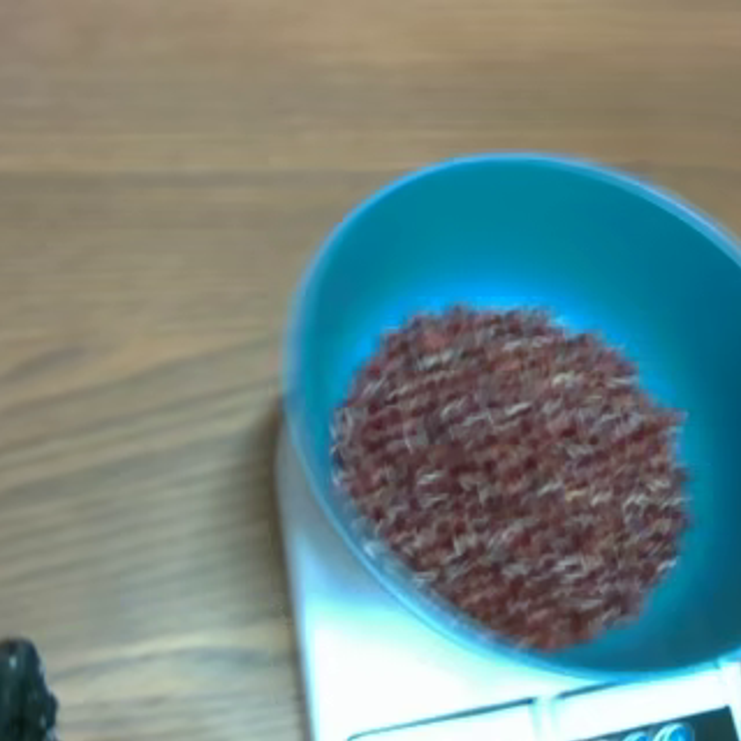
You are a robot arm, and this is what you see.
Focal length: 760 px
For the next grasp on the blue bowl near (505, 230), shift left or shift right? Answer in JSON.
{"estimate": "right"}
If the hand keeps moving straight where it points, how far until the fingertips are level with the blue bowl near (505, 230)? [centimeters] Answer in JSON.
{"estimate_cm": 19.4}
